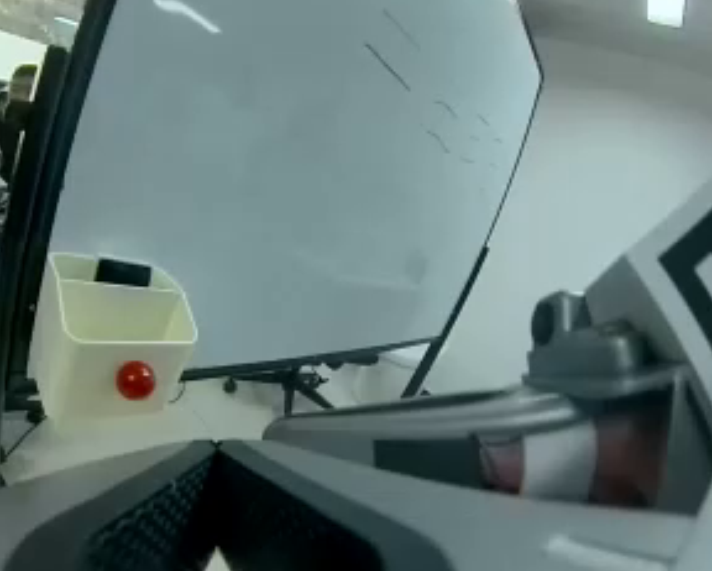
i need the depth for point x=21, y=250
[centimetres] approximately 20.8 centimeters
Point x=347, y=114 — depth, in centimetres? approximately 45.9 centimeters
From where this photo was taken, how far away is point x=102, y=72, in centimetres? approximately 21.3 centimeters
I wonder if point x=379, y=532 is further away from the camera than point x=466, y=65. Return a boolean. false
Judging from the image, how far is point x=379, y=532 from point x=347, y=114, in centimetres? approximately 47.1 centimeters
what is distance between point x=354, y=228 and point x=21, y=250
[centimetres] approximately 45.3 centimeters
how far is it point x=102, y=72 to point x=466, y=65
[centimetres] approximately 63.9 centimeters
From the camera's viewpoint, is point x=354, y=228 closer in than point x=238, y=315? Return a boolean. false
